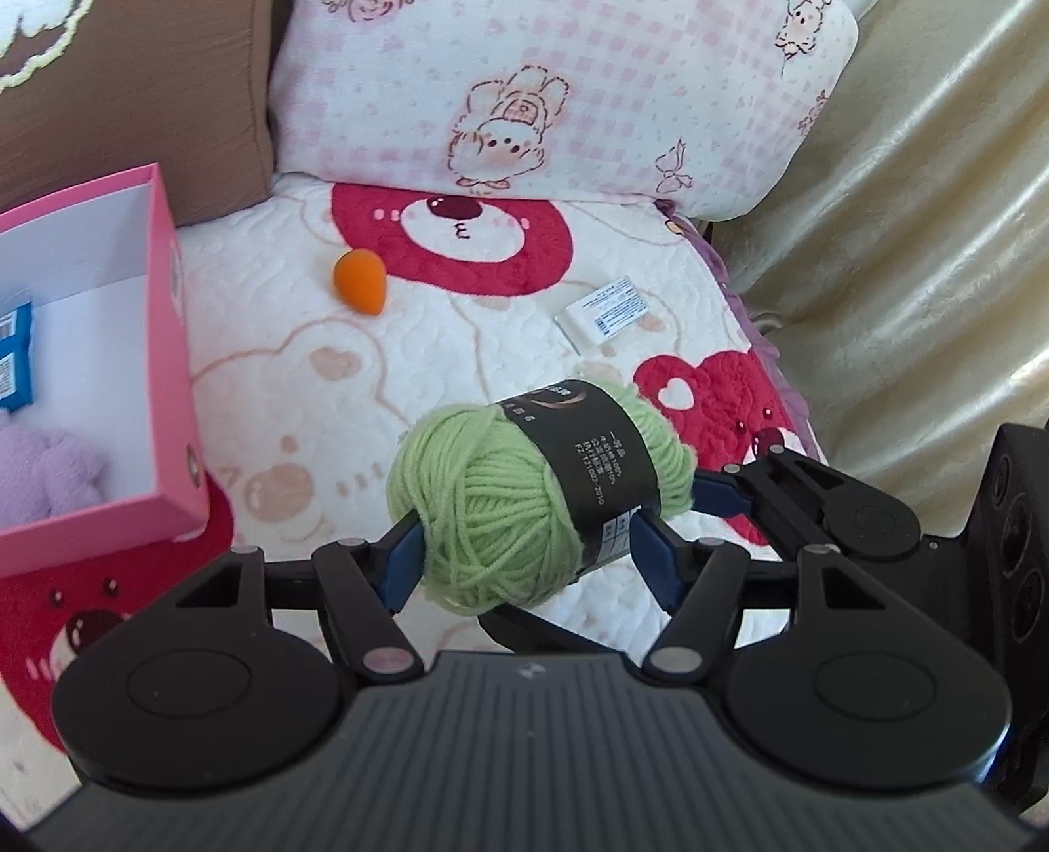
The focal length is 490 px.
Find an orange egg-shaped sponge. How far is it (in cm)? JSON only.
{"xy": [358, 279], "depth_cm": 32.9}
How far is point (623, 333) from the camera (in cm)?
44.1
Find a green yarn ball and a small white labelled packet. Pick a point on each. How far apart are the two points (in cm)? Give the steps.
Green yarn ball: pixel (518, 499), depth ≈ 13.9 cm
Small white labelled packet: pixel (607, 312), depth ≈ 41.5 cm
Gap across the image ≈ 12.8 cm
Depth gap = 41.5 − 13.9 = 27.6 cm
Straight-line distance = √(gap across the image² + depth gap²) = √(12.8² + 27.6²) = 30.4 cm
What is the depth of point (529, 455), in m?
0.146
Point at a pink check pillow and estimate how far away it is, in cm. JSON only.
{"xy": [558, 92], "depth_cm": 36.7}
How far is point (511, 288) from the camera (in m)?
0.413
